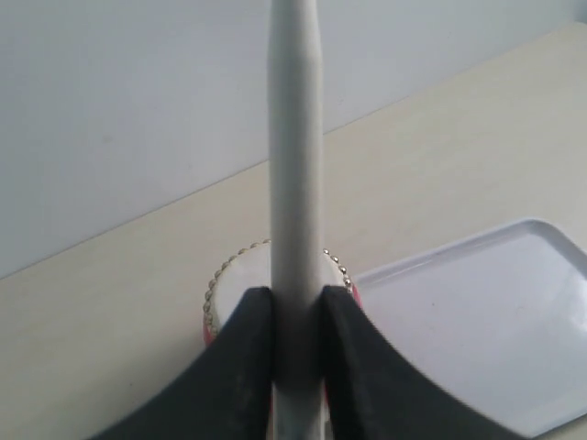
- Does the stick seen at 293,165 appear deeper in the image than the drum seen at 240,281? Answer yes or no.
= No
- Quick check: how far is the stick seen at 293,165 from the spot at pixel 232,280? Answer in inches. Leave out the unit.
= 11.1
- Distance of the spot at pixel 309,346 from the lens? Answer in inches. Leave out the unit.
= 4.2
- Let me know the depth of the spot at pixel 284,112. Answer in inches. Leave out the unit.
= 4.0
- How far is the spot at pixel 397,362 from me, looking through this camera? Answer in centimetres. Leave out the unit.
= 8.0
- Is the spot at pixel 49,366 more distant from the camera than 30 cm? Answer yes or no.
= Yes
